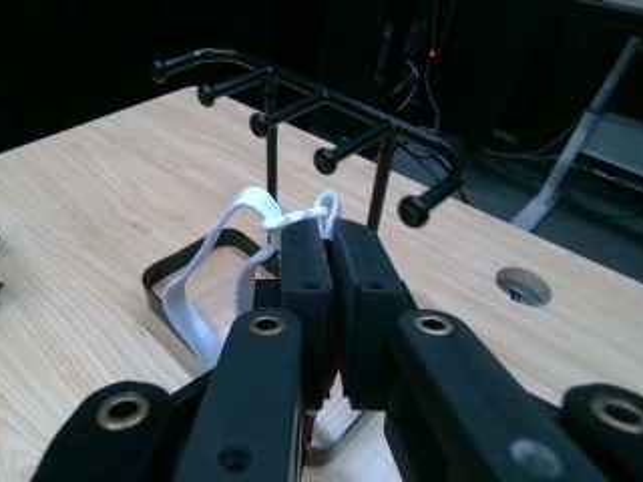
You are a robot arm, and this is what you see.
depth from camera for the spot at (521, 364)
Use centimetres. Roughly is fine.
approx. 35 centimeters
Tell me the distance between the spot at (99, 362) and the spot at (69, 187). Use centimetres. Roughly is fine.
approx. 24 centimeters
whats closer to the camera the spot at (569, 79) or the spot at (386, 402)
the spot at (386, 402)
